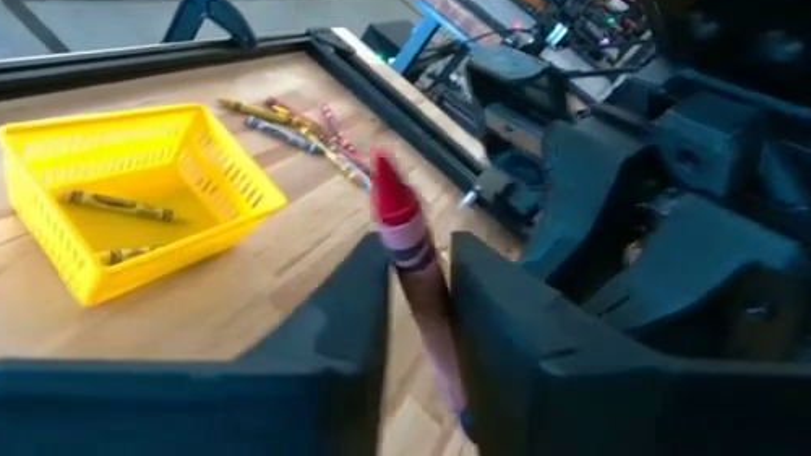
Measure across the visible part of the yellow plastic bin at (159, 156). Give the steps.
Physical size: about 14.8 cm
Opposite edges: (27, 225), (233, 138)
Size in pixels = sqrt((233 - 27)^2 + (225 - 138)^2) = 224 px
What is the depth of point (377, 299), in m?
0.074
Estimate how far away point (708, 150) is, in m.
0.132
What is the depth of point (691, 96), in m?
0.145
